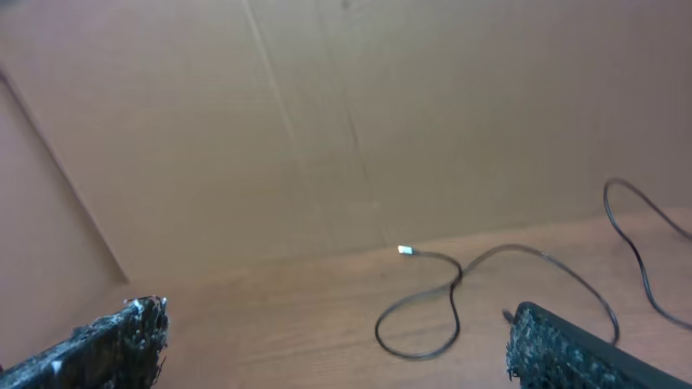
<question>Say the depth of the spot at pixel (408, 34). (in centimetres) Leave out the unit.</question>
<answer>62.3</answer>
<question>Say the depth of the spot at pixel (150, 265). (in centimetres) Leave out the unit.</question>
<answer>102.4</answer>
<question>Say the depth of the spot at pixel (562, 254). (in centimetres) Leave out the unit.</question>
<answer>61.7</answer>
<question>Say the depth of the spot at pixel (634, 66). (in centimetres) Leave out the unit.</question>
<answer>56.9</answer>
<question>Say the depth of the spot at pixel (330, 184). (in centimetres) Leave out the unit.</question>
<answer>78.7</answer>
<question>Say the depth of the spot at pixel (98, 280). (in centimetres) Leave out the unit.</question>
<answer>106.6</answer>
